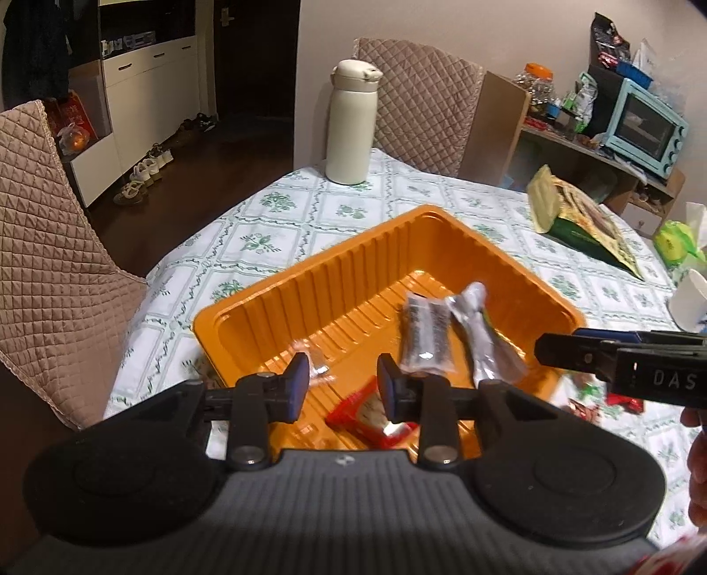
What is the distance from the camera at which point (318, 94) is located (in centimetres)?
117.7

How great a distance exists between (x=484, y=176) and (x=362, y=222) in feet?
2.861

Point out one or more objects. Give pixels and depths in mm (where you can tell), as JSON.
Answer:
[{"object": "white bottle", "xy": [348, 124], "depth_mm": 426}, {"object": "orange ribbed tray", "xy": [309, 283], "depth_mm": 267}, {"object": "white cup", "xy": [689, 301]}, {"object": "dark seed bar", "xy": [426, 332], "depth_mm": 276}, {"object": "small clear packet", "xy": [311, 361]}, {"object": "white-and-green packet", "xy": [481, 340], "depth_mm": 279}]

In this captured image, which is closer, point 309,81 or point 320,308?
point 320,308

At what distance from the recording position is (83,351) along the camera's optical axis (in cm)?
57.1

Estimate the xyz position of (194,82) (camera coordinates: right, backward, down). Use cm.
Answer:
(-129.2, -224.5, -169.0)

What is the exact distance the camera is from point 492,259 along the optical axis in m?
0.303

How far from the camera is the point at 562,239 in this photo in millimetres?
445

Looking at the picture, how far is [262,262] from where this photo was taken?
353 mm

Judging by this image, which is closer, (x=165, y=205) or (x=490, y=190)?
(x=490, y=190)

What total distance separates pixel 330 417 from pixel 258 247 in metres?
0.214

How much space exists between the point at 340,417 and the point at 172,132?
2.711 meters

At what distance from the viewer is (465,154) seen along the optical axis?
1.300m

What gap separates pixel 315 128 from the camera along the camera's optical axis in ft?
4.230

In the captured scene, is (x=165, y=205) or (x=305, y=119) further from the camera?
(x=165, y=205)

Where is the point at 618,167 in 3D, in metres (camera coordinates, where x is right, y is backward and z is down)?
(0.968, -0.813, -0.395)

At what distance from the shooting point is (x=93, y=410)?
0.496 meters

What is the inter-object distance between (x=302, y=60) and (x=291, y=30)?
156.1cm
